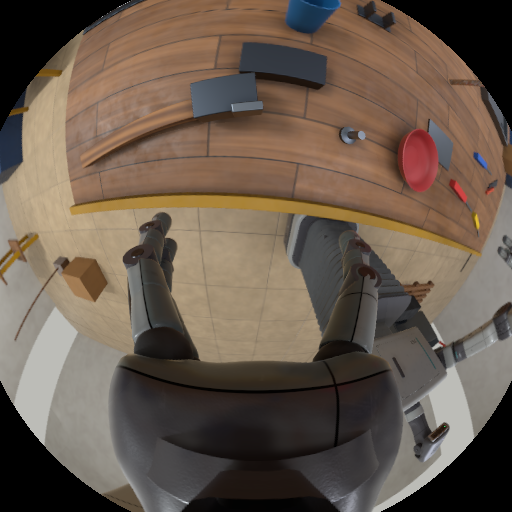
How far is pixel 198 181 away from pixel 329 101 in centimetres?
29.6

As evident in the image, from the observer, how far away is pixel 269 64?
0.144 m

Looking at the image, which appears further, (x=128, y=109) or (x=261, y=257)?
(x=261, y=257)

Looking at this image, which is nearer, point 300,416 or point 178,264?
point 300,416

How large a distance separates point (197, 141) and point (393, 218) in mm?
486

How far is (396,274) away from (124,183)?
2.535 metres

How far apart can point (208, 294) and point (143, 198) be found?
5.124 feet

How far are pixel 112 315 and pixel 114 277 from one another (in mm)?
1221

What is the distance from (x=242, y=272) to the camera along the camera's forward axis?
1.554m

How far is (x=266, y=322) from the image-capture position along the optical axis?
2.059 metres

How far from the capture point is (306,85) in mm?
180

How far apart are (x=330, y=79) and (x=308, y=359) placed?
3943 millimetres

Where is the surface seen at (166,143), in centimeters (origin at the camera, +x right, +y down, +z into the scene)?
(-16.9, -21.2, 24.4)

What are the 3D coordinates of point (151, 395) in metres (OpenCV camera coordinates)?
(-0.021, 0.027, 0.021)

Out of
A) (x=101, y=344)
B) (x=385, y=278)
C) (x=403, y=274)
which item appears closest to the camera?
(x=385, y=278)

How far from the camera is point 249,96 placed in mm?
157

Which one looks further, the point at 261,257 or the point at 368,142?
the point at 261,257

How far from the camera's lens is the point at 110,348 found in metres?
3.277

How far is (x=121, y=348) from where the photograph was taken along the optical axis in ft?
10.376

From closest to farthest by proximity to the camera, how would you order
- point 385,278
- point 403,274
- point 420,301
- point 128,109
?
point 128,109, point 385,278, point 403,274, point 420,301

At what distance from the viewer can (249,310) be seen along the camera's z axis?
1897 mm

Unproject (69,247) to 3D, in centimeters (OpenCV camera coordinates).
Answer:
(-248.0, -11.3, 130.2)

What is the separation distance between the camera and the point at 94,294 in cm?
137.7
